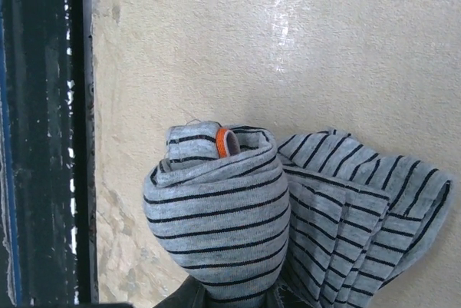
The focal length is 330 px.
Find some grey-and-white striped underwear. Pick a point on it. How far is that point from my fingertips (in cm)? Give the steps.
Where the fingertips would meet: at (238, 271), depth ≈ 14.6 cm
Grey-and-white striped underwear: at (315, 209), depth ≈ 12.8 cm
Ahead = object depth - fingertip depth = 12.8 - 14.6 = -1.8 cm
Right of the fingertips ≈ 3.0 cm
Down from the fingertips ≈ -2.8 cm
Total distance = √(ahead² + right² + down²) = √((-1.8)² + 3.0² + (-2.8)²) = 4.5 cm
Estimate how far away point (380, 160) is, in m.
0.12
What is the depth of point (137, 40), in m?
0.17
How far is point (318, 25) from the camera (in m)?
0.13
